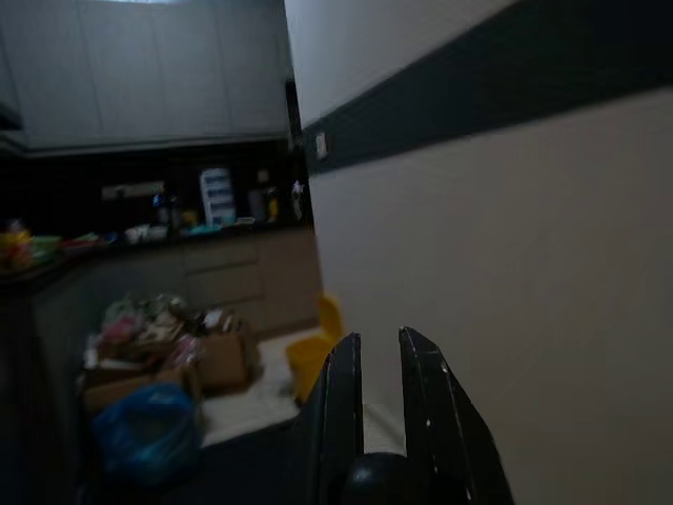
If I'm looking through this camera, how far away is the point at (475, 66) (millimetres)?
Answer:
That's 850 millimetres.
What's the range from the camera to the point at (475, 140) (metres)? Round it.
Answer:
About 0.88 metres.
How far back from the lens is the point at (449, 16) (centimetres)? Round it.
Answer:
The depth is 89 centimetres.
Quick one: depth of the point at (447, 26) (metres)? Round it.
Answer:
Its depth is about 0.90 metres.
